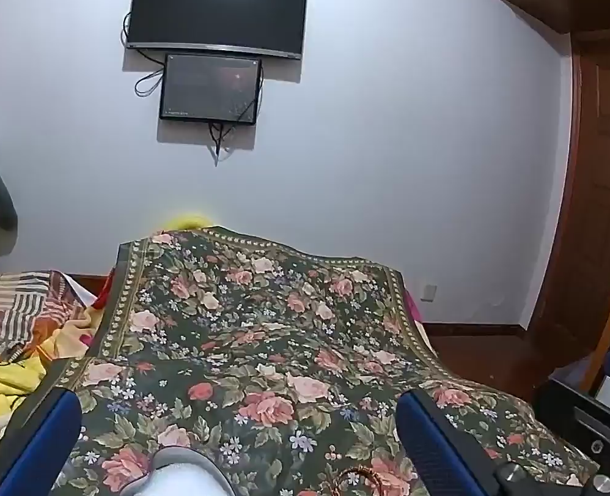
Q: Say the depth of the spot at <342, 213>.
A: 177.2 centimeters
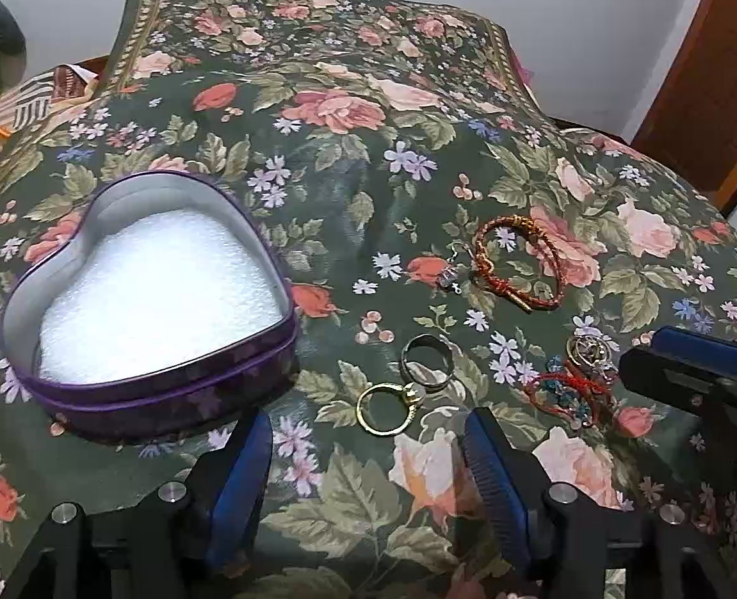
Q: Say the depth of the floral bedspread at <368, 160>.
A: 19.6 centimeters
